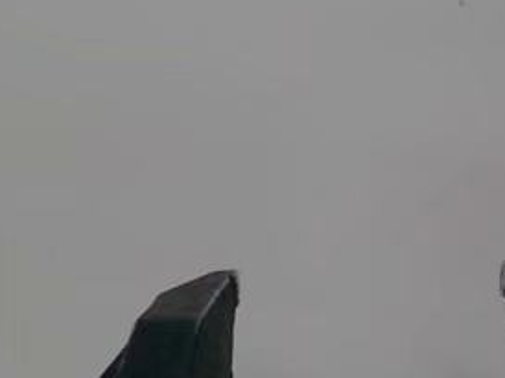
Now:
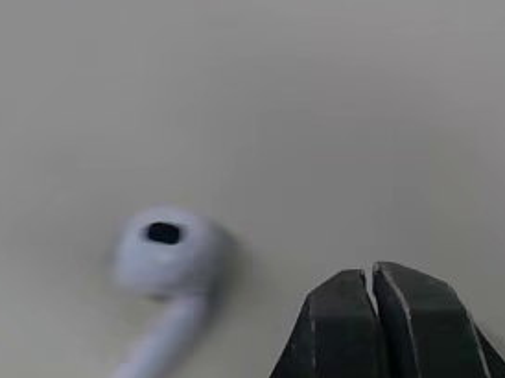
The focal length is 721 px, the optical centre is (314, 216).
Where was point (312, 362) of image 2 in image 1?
on the gripper
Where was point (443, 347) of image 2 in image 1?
on the gripper
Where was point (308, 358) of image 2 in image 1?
on the gripper
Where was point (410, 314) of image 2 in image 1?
on the gripper
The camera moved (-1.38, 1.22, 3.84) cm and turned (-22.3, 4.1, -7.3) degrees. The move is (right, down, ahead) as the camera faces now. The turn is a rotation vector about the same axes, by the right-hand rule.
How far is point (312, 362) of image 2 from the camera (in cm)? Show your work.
Same point in image 1: it moves with the camera, so can't triangulate
Estimated depth ≈ 6.9 cm
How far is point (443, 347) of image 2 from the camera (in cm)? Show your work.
Same point in image 1: it moves with the camera, so can't triangulate
Estimated depth ≈ 7.0 cm
